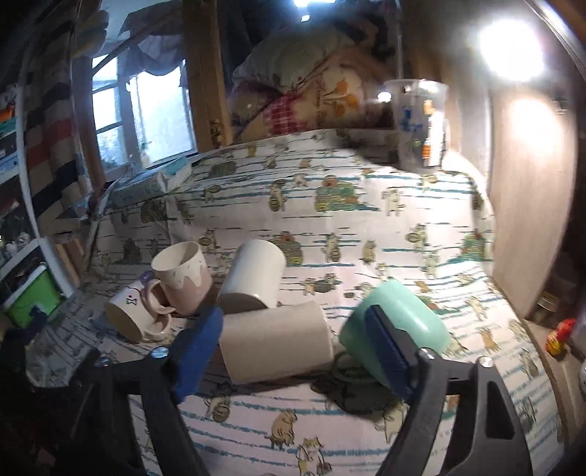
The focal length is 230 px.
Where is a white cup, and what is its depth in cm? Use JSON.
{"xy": [254, 271], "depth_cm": 28.0}
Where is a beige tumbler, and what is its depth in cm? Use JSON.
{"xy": [275, 340], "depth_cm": 18.8}
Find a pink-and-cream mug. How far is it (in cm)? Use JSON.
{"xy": [182, 278], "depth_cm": 27.9}
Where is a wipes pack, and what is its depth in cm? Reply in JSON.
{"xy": [154, 182], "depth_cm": 39.0}
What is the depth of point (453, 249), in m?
0.347
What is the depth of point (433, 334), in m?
0.154
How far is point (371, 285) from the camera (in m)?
0.336
